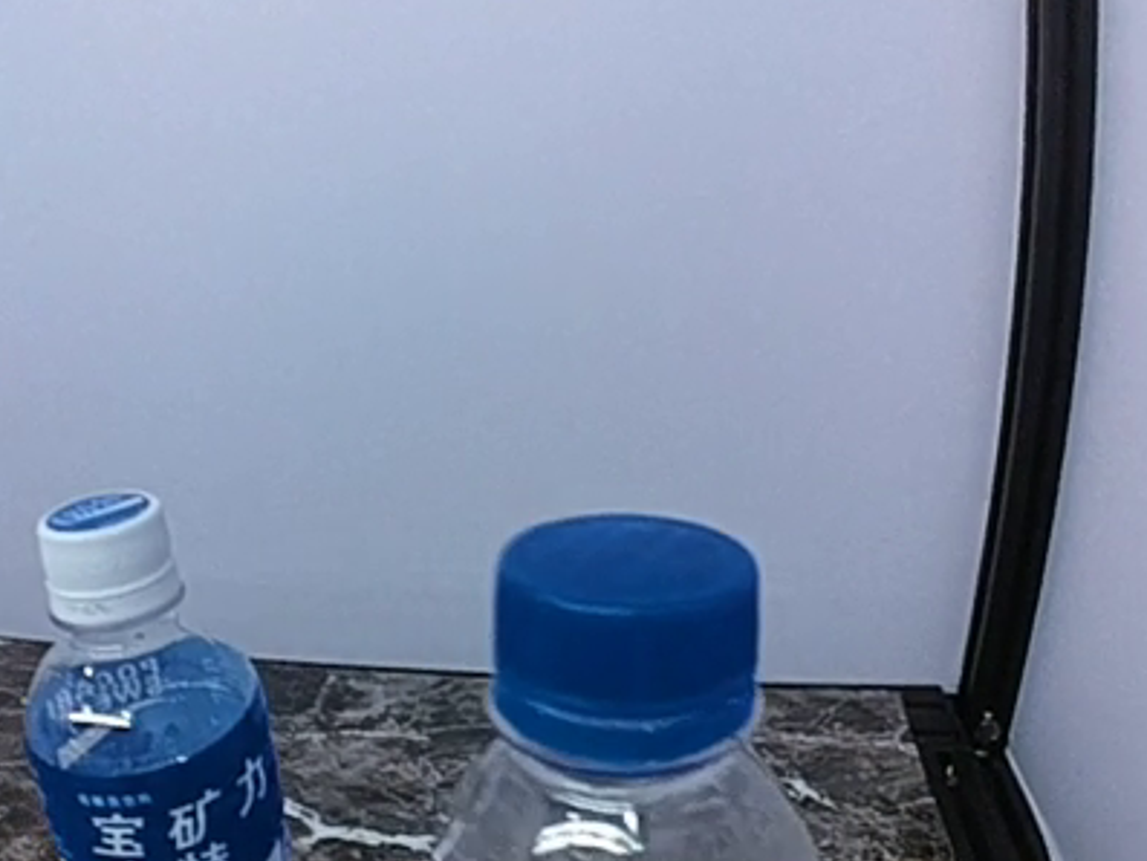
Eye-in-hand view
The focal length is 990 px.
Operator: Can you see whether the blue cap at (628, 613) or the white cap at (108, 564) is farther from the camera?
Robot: white cap
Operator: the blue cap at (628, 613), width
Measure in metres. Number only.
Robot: 0.03
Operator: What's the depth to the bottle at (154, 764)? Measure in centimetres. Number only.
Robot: 20
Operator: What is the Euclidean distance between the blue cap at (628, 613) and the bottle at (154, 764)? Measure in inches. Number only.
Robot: 6
